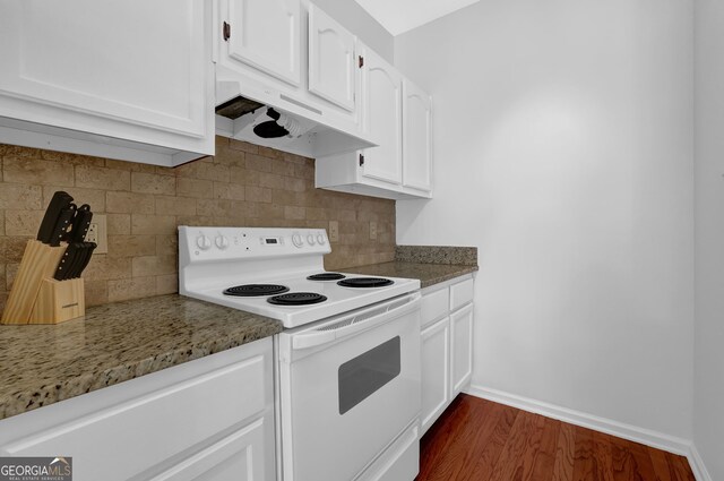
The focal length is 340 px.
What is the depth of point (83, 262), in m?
0.975
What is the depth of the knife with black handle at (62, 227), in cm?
91.9
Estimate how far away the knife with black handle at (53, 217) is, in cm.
91.4
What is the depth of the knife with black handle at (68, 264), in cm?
93.7
